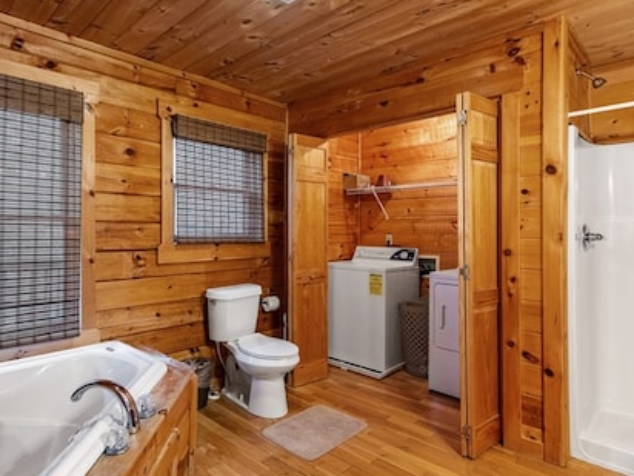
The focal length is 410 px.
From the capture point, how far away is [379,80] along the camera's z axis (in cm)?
289

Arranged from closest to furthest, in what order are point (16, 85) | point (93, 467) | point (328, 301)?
point (93, 467) → point (16, 85) → point (328, 301)

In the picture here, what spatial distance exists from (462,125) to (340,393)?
6.44 feet

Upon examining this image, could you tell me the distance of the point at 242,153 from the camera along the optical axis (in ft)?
10.1

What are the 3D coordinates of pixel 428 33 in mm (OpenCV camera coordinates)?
(581, -1102, 2279)

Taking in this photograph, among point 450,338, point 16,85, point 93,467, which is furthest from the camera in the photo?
point 450,338

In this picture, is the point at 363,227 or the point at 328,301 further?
the point at 363,227

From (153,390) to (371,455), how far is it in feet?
4.04

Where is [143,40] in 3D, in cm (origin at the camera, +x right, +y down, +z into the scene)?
(-99, -111, 220)

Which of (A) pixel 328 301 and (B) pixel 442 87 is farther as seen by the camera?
(A) pixel 328 301

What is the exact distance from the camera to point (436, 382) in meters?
3.07

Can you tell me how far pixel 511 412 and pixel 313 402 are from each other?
1.18m

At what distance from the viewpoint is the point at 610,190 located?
2742mm

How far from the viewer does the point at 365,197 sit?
4.29 metres

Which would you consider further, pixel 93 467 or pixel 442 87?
pixel 442 87

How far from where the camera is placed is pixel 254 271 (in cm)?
318

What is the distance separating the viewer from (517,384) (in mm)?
2334

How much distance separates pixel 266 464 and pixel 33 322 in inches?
55.0

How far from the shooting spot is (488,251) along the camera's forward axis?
2342 millimetres

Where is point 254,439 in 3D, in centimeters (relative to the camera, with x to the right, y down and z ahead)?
(-36, 113, 229)

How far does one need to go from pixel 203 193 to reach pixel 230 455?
1.64 metres

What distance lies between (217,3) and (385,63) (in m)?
1.21

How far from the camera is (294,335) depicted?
3.05m
